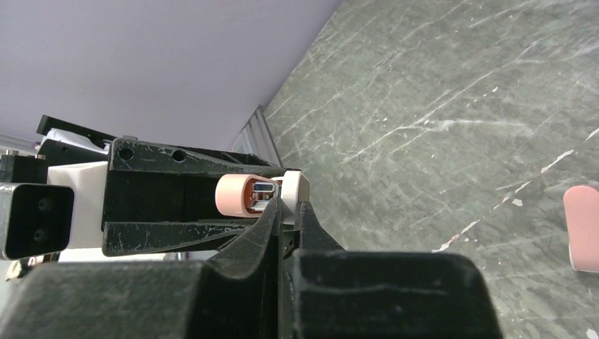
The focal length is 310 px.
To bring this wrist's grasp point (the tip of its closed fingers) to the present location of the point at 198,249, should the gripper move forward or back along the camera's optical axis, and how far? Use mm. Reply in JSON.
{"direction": "forward", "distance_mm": 59}

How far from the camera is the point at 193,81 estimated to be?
2.182 feet

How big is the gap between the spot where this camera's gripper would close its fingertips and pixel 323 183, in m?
0.36

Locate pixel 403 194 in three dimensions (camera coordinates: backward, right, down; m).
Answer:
(-0.388, 0.125, 0.034)

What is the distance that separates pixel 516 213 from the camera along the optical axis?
11.42 inches

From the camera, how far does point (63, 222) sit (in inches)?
7.56

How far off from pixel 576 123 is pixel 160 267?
1.178ft

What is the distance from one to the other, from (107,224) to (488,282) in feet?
1.07

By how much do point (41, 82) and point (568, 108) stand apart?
2.655 feet

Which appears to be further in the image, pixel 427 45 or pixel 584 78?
pixel 427 45

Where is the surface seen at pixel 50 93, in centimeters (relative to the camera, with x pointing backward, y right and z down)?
(-59.3, -49.8, -14.6)

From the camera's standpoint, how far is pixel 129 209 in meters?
0.21

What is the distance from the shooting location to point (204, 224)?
0.648 feet

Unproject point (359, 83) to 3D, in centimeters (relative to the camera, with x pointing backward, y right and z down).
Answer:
(-51.0, 9.0, -14.1)

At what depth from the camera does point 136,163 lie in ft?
0.65

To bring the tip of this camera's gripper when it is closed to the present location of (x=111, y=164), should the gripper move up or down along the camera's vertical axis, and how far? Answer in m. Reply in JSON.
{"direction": "up", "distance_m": 0.021}

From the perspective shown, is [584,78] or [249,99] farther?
[249,99]

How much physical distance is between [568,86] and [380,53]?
0.873 ft

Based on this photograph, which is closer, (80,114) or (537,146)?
(537,146)

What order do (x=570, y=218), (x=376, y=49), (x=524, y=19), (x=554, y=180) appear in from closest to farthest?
(x=570, y=218) → (x=554, y=180) → (x=524, y=19) → (x=376, y=49)

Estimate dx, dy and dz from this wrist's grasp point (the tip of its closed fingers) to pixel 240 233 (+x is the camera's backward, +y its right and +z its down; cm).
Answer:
(-4.5, -3.5, 2.3)

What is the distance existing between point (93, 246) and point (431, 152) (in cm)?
35.1

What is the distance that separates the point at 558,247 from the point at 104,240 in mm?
349

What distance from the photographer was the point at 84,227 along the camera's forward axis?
20.0 cm

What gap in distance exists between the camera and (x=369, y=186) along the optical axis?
0.43 m

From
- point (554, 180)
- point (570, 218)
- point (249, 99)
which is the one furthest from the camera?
point (249, 99)

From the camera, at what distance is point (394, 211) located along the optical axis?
15.41 inches
